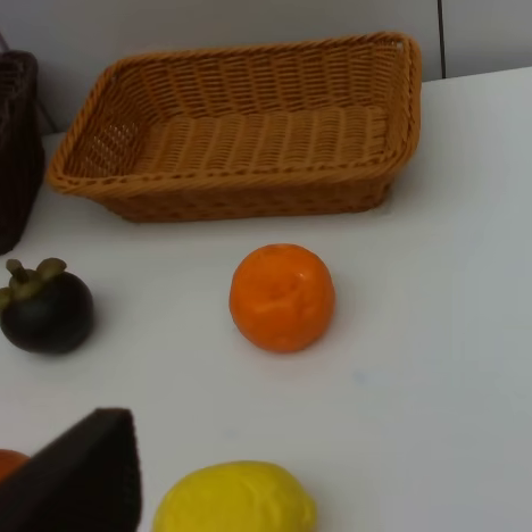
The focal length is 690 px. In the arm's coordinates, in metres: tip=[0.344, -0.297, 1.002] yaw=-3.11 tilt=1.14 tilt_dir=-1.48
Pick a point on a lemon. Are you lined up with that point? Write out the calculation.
Lemon: pixel (235, 498)
Where the gripper would land if lowered vertically: below the picture
Offset right in the picture ≈ -0.085 m
Offset up in the picture ≈ 0.088 m
Picture right, in the arm's axes = (cos(yaw), sin(yaw)) = (cos(-3.11), sin(-3.11)) = (-1.000, -0.032)
Picture up, in the arm's axes = (-sin(yaw), cos(yaw)) = (0.032, -1.000)
Move = offset right · picture right + offset up · picture up = -0.085 · (-1.000, -0.032) + 0.088 · (0.032, -1.000) = (0.088, -0.085) m
New position = tip + move = (0.344, -0.297) + (0.088, -0.085) = (0.432, -0.382) m
Length of the move = √(0.088² + (-0.085)²) = 0.122 m
Lined up (within 0.02 m)? 0.122 ≥ 0.02, so no
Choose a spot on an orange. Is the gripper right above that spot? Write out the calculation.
Orange: pixel (282, 298)
Where the gripper would land if lowered vertically: below the picture
Offset right in the picture ≈ -0.073 m
Offset up in the picture ≈ 0.223 m
Picture right, in the arm's axes = (cos(yaw), sin(yaw)) = (cos(-3.11), sin(-3.11)) = (-1.000, -0.032)
Picture up, in the arm's axes = (-sin(yaw), cos(yaw)) = (0.032, -1.000)
Move = offset right · picture right + offset up · picture up = -0.073 · (-1.000, -0.032) + 0.223 · (0.032, -1.000) = (0.080, -0.221) m
New position = tip + move = (0.344, -0.297) + (0.080, -0.221) = (0.424, -0.518) m
Length of the move = √(0.080² + (-0.221)²) = 0.235 m
Lined up (within 0.02 m)? 0.235 ≥ 0.02, so no
